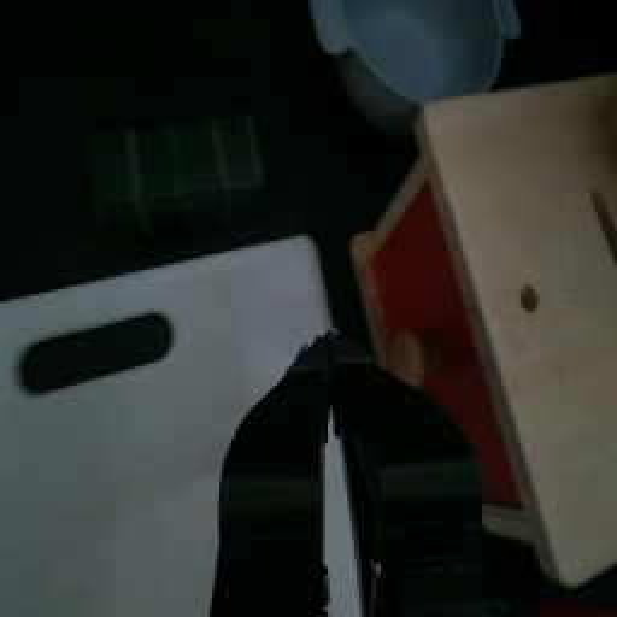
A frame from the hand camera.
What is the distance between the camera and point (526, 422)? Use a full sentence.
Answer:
From the viewpoint of this photo, point (526, 422) is 5.6 inches away.
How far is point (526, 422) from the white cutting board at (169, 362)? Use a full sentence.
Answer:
The direct distance between point (526, 422) and the white cutting board at (169, 362) works out to 7.2 inches.
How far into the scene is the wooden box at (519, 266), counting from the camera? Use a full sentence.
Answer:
The photo places the wooden box at (519, 266) at a depth of 6.1 inches.
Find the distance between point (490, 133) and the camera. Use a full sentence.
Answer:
Seen from the camera, point (490, 133) lies at a depth of 6.7 inches.
